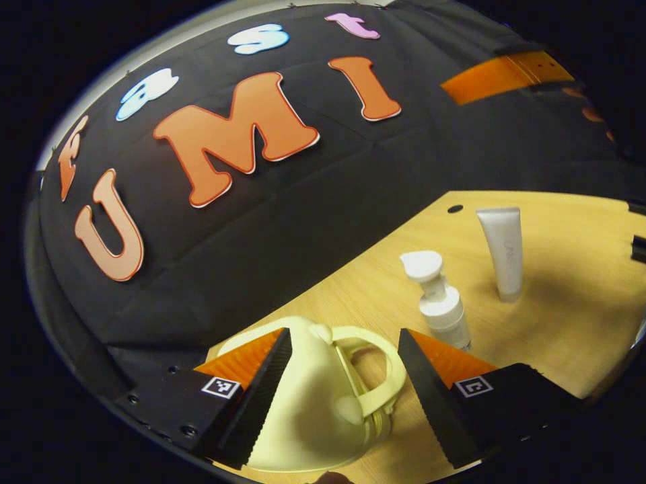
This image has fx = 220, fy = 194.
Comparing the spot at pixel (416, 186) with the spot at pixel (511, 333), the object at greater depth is the spot at pixel (416, 186).
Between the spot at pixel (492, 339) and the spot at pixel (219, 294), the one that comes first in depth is the spot at pixel (492, 339).
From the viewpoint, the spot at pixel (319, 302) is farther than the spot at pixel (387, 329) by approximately 21.7 cm.
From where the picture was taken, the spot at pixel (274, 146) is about 55.0 cm away.
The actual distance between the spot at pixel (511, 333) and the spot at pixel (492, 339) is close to 3.1 cm.
